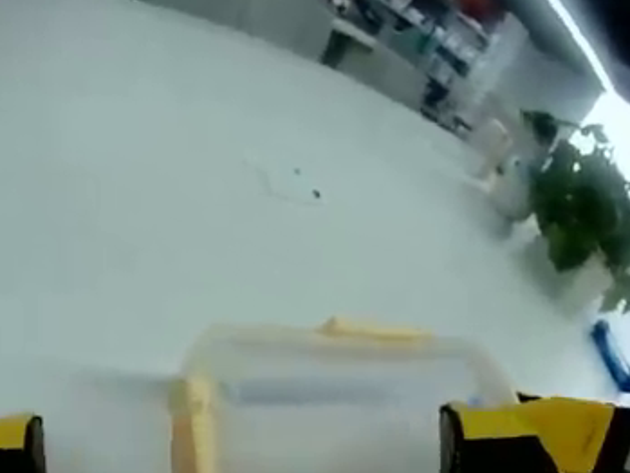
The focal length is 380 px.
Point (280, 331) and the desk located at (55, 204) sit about 16.5 cm from each other.
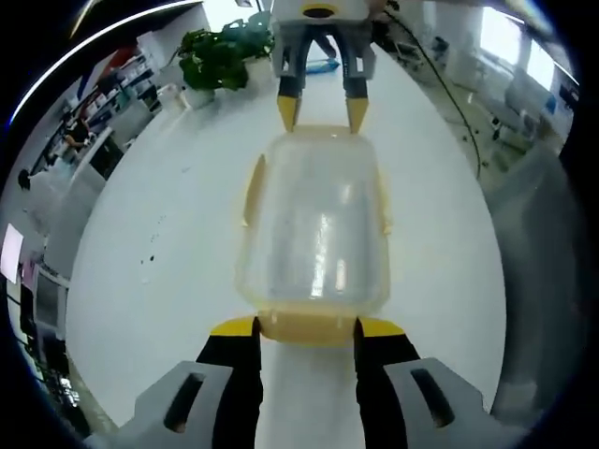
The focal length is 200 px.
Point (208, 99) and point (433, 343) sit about 86.0 cm from each other.
